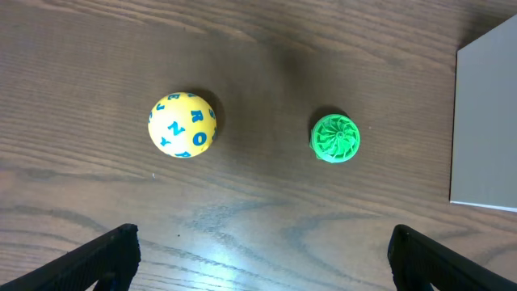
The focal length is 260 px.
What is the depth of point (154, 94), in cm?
30.4
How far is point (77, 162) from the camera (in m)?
0.291
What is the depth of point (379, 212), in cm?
29.4
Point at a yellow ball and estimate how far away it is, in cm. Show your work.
Location: (182, 124)
Edges: (148, 125), (216, 125)
Size in the image = 216 - 148 = 68 px
True size: about 6.3 cm
Distance from the camera = focal length * true size / size in the image = 260 * 6.3 / 68 = 24.1 cm
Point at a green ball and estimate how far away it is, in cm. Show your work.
Location: (335, 138)
Edges: (310, 138), (359, 138)
Size in the image = 359 - 310 = 49 px
True size: about 5.2 cm
Distance from the camera = focal length * true size / size in the image = 260 * 5.2 / 49 = 27.6 cm
